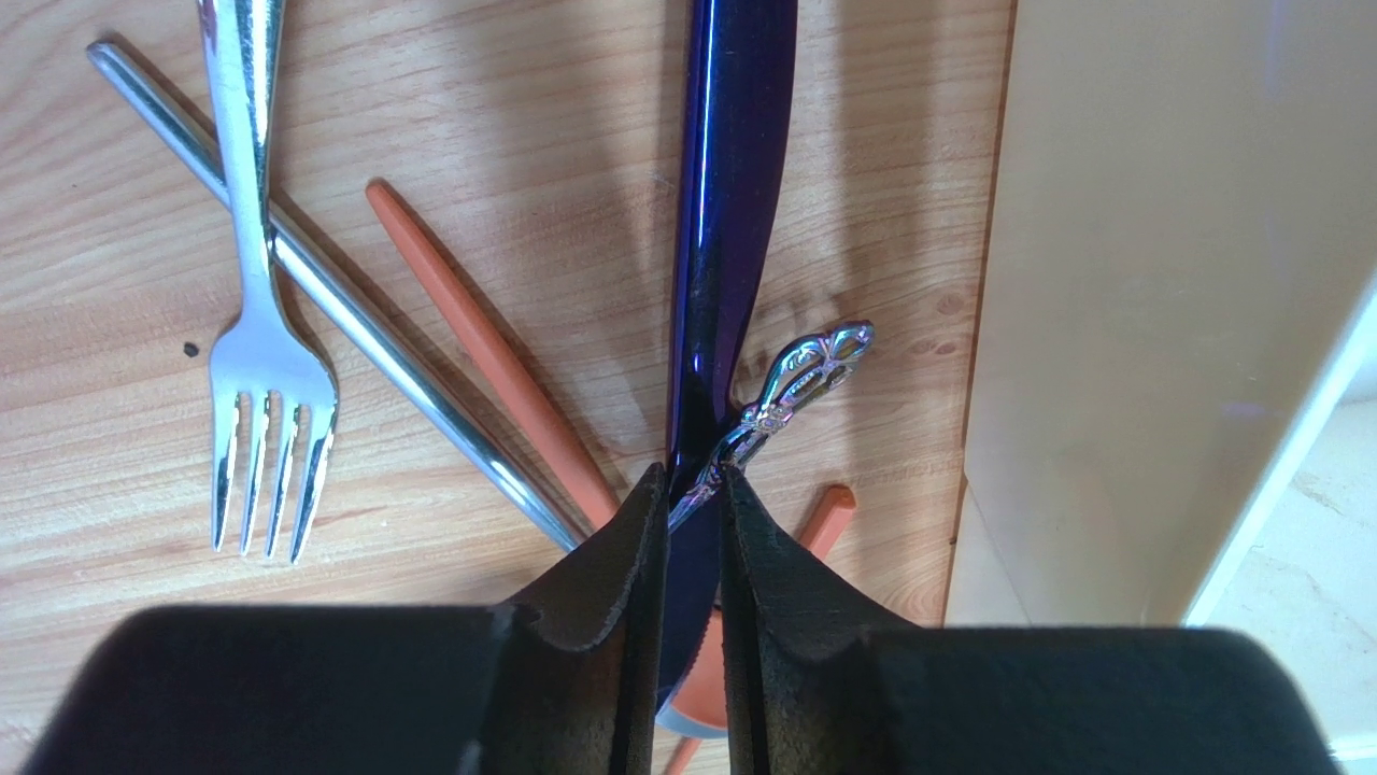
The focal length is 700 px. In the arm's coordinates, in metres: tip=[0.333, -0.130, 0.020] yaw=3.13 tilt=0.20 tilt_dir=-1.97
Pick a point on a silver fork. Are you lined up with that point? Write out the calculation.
Silver fork: pixel (265, 364)
Going straight down, the gripper lands at: (690, 440)
Offset right in the picture ≈ -0.082 m
Offset up in the picture ≈ 0.027 m
Picture right, in the arm's axes = (cos(yaw), sin(yaw)) = (cos(3.13), sin(3.13)) = (-1.000, 0.012)
Picture up, in the arm's axes = (-sin(yaw), cos(yaw)) = (-0.012, -1.000)
Move = offset right × picture right + offset up × picture up = -0.082 × (-1.000, 0.012) + 0.027 × (-0.012, -1.000) = (0.082, -0.028) m
Target = tip + move = (0.333, -0.130) + (0.082, -0.028) = (0.415, -0.158) m
Distance to move = √(0.082² + (-0.028)²) = 0.087 m
Lined up (within 0.02 m)? 0.087 ≥ 0.02, so no
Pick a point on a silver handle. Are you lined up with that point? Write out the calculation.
Silver handle: pixel (323, 281)
Going straight down, the gripper lands at: (690, 440)
Offset right in the picture ≈ -0.065 m
Offset up in the picture ≈ 0.046 m
Picture right, in the arm's axes = (cos(yaw), sin(yaw)) = (cos(3.13), sin(3.13)) = (-1.000, 0.012)
Picture up, in the arm's axes = (-sin(yaw), cos(yaw)) = (-0.012, -1.000)
Move = offset right × picture right + offset up × picture up = -0.065 × (-1.000, 0.012) + 0.046 × (-0.012, -1.000) = (0.064, -0.047) m
Target = tip + move = (0.333, -0.130) + (0.064, -0.047) = (0.397, -0.177) m
Distance to move = √(0.064² + (-0.047)²) = 0.079 m
Lined up (within 0.02 m)? 0.079 ≥ 0.02, so no
